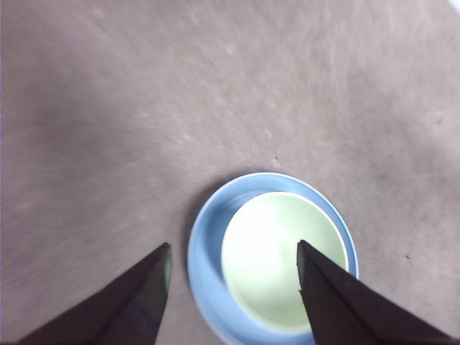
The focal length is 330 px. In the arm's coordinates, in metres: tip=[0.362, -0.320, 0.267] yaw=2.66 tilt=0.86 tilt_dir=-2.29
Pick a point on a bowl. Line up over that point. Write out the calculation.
Bowl: pixel (233, 320)
Spot straight below the gripper: (173, 306)
Offset right in the image ≈ 0.062 m
Offset up in the image ≈ -0.014 m
Image right, in the arm's axes = (cos(yaw), sin(yaw)) = (cos(2.66), sin(2.66)) = (-0.886, 0.463)
Image up, in the arm's axes = (-sin(yaw), cos(yaw)) = (-0.463, -0.886)
Move = offset right * image right + offset up * image up = 0.062 * (-0.886, 0.463) + (-0.014) * (-0.463, -0.886) = (-0.048, 0.041) m
Goal = tip + move = (0.362, -0.320) + (-0.048, 0.041) = (0.314, -0.279) m
Length of the move = sqrt((-0.048)^2 + 0.041^2) = 0.063 m
Lined up to begin with (within 0.02 m)? 0.063 >= 0.02, so no
